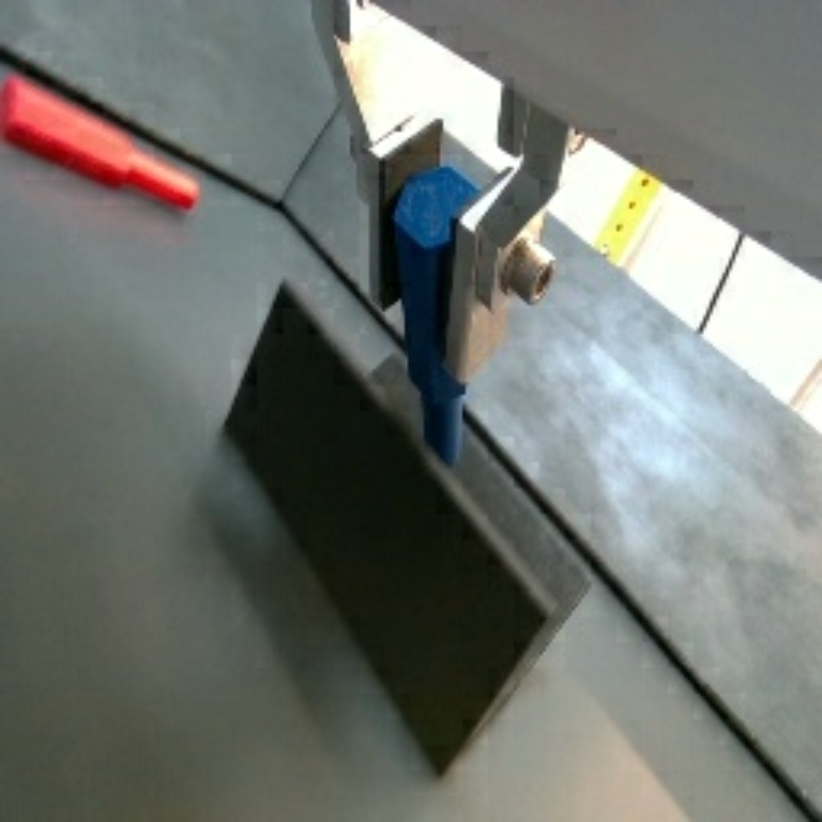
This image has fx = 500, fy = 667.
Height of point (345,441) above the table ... 33 mm
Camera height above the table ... 94 mm
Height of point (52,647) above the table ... 0 mm
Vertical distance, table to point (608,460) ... 45 mm
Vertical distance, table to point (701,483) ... 73 mm
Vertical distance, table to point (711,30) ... 122 mm
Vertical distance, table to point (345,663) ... 0 mm
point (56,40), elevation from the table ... 22 mm
